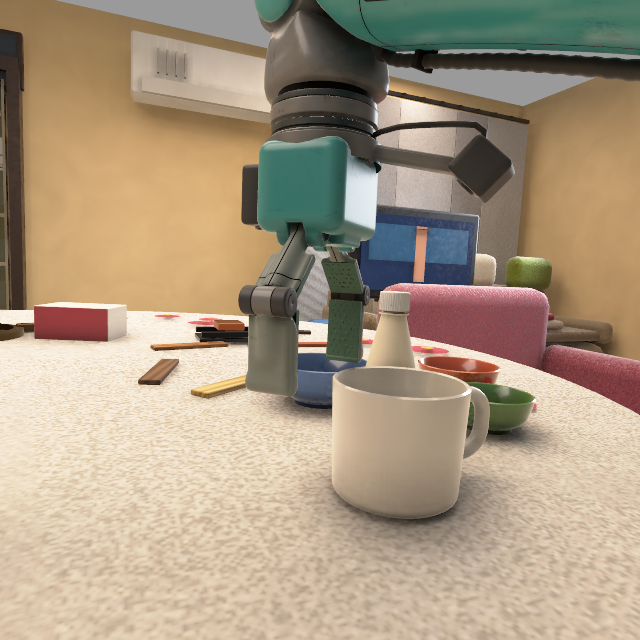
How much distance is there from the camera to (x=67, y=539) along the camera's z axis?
0.245 m

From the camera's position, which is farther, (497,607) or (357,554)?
(357,554)

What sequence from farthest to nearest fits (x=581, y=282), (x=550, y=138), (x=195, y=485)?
(x=550, y=138) > (x=581, y=282) > (x=195, y=485)

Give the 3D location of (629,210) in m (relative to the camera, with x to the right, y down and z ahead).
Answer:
(2.521, -0.892, 3.822)

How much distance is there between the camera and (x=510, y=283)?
4184 millimetres

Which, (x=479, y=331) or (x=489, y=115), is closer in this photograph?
(x=479, y=331)

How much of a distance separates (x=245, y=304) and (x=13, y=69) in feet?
12.683

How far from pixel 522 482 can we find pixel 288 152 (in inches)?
10.95

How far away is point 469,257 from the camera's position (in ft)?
10.653

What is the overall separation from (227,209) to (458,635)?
390.9cm

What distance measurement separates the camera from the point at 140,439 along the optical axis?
38.7 cm

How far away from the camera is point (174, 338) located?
91.3 centimetres

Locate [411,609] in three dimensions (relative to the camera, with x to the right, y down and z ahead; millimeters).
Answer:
(40, 127, 206)

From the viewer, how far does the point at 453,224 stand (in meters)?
3.166

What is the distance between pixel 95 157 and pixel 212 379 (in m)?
3.491

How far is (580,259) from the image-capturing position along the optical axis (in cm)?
423.7

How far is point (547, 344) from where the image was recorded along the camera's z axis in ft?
12.177

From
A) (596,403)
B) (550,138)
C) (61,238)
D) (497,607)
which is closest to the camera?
(497,607)

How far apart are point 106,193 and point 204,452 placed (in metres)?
3.658

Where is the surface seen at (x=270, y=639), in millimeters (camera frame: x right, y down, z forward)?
(-20, 126, 185)

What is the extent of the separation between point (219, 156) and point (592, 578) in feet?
13.006

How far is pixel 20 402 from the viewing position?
470mm

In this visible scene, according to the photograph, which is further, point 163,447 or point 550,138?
point 550,138
